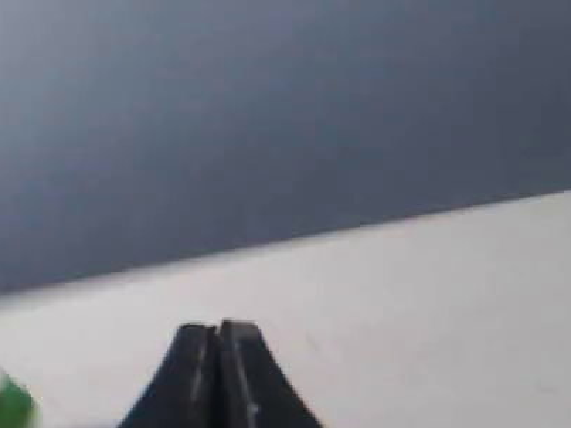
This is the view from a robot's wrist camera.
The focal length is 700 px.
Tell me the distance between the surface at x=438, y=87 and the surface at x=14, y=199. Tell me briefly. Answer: Looks like 0.643 m.
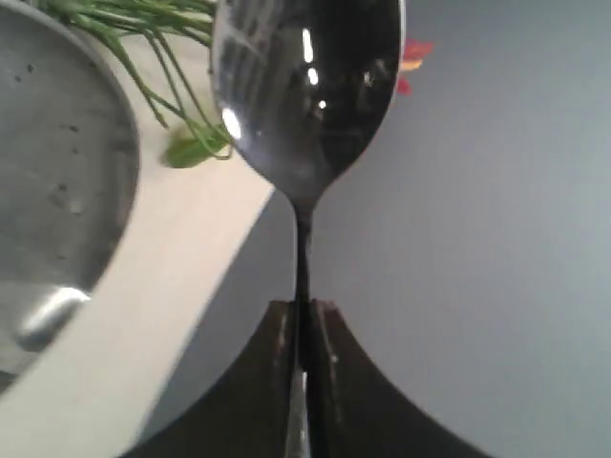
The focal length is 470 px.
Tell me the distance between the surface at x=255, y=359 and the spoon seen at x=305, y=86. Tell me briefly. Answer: Looks like 0.062 m.
